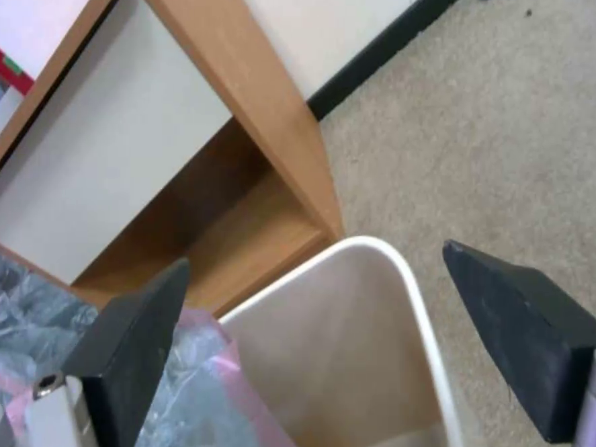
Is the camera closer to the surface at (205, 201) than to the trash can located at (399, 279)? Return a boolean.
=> false
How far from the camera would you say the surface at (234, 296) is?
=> about 607 millimeters
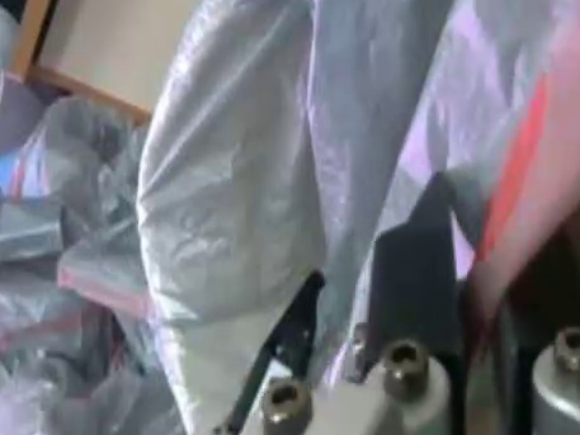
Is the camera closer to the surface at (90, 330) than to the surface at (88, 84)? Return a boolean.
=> false
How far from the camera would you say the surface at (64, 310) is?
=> about 995 millimeters
